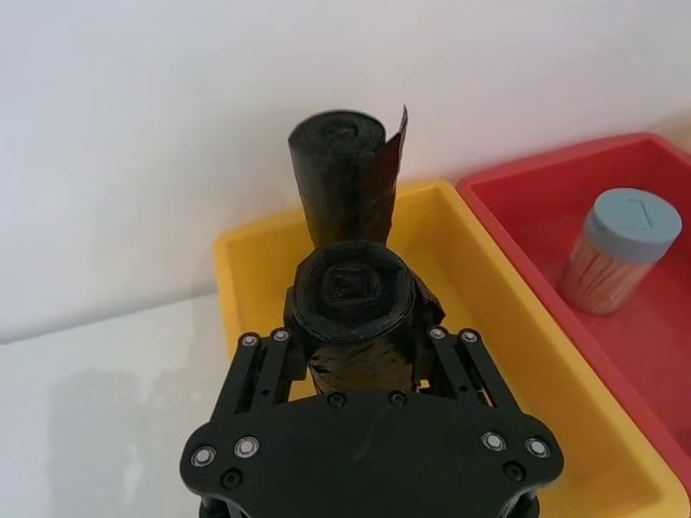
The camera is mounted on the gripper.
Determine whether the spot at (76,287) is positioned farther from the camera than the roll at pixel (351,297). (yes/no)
Yes.
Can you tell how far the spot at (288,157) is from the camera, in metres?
0.30
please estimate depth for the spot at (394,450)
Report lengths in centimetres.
10
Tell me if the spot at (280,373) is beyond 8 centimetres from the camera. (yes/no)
Yes.
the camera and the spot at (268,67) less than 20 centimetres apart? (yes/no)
No.
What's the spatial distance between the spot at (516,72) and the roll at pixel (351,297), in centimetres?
24
